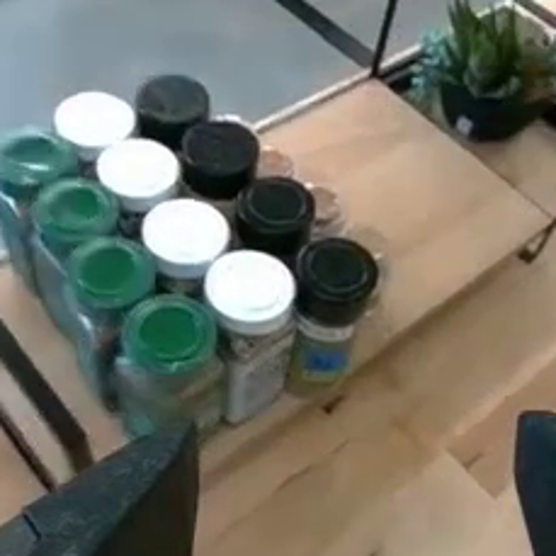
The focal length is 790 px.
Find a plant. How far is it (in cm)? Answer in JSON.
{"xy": [496, 54], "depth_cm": 63.8}
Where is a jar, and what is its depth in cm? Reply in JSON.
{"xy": [248, 287], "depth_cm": 39.3}
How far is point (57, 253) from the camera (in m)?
0.41
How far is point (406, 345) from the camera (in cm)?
57.0
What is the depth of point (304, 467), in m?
0.51
